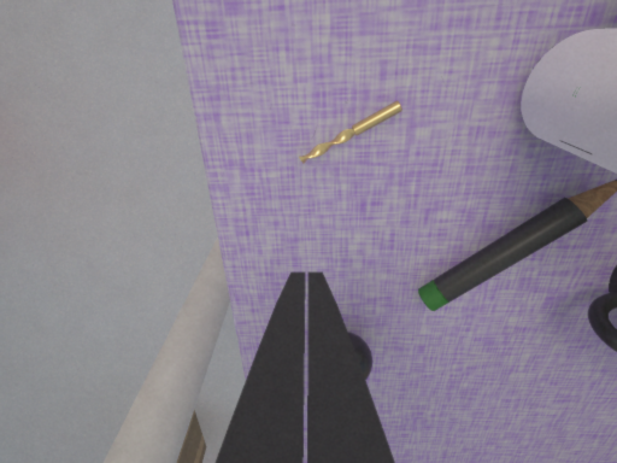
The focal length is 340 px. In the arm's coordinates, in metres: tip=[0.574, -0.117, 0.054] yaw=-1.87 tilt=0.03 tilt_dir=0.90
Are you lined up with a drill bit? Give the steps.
Drill bit: at (356, 129)
Where the gripper would land: (312, 161)
Error right in the picture ≈ 0.023 m
Error up in the picture ≈ 0.020 m
Picture right, in the arm's axes = (cos(yaw), sin(yaw)) = (cos(-1.87), sin(-1.87)) = (-0.295, -0.956)
Picture up, in the arm's axes = (-sin(yaw), cos(yaw)) = (0.956, -0.295)
Move = error right * picture right + error up * picture up = 0.023 * (-0.295, -0.956) + 0.020 * (0.956, -0.295) = (0.012, -0.028) m
Target = tip + move = (0.574, -0.117) + (0.012, -0.028) = (0.586, -0.145) m
Length of the move = sqrt(0.012^2 + (-0.028)^2) = 0.030 m
Lined up (within 0.02 m)? 0.030 >= 0.02, so no
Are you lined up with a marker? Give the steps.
Marker: at (515, 246)
Where the gripper would land: (312, 161)
Error right in the picture ≈ 0.123 m
Error up in the picture ≈ -0.047 m
Picture right, in the arm's axes = (cos(yaw), sin(yaw)) = (cos(-1.87), sin(-1.87)) = (-0.295, -0.956)
Picture up, in the arm's axes = (-sin(yaw), cos(yaw)) = (0.956, -0.295)
Move = error right * picture right + error up * picture up = 0.123 * (-0.295, -0.956) + (-0.047) * (0.956, -0.295) = (-0.081, -0.104) m
Target = tip + move = (0.574, -0.117) + (-0.081, -0.104) = (0.493, -0.221) m
Length of the move = sqrt((-0.081)^2 + (-0.104)^2) = 0.132 m
Lined up (within 0.02 m)? 0.132 >= 0.02, so no
